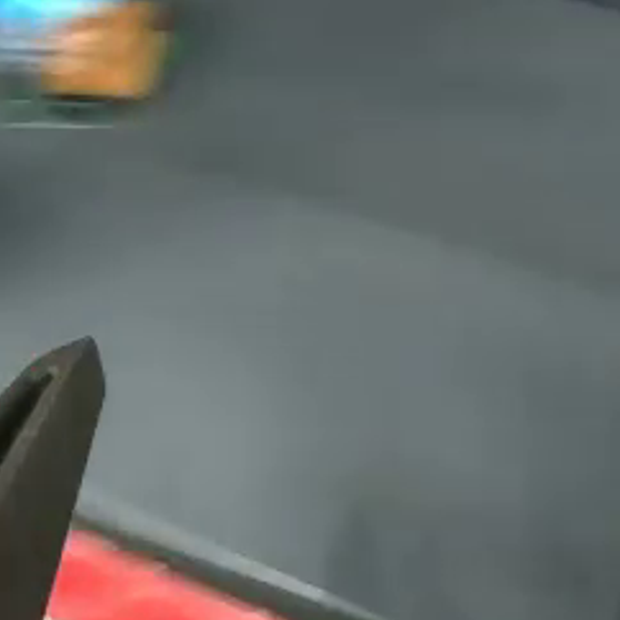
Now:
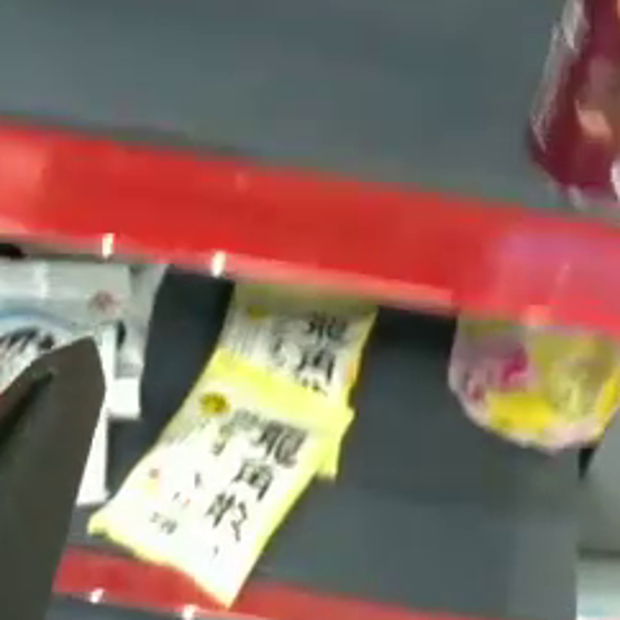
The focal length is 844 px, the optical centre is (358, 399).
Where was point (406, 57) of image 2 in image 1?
[557, 444]
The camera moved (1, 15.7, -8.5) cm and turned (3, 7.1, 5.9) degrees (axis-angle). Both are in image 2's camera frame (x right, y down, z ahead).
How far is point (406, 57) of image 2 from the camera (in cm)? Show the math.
Match in image 1: (557, 444)
Lens distortion: small
Corrected for the turn = (557, 444) rotated by (-3, -7.1, -5.9) degrees = (456, 472)
Disparity in y = 472 - 57 = 415 px
Pixels from centre = 472 - 399 = 73 px
Depth = (focal length · move down - pixels from centre · move ahead) / disparity = (844 · 15.7 - 73 · (-8.5)) / 415 = (13250.8 - (-620.5)) / 415 = 13871.3 / 415 = 33.4 cm
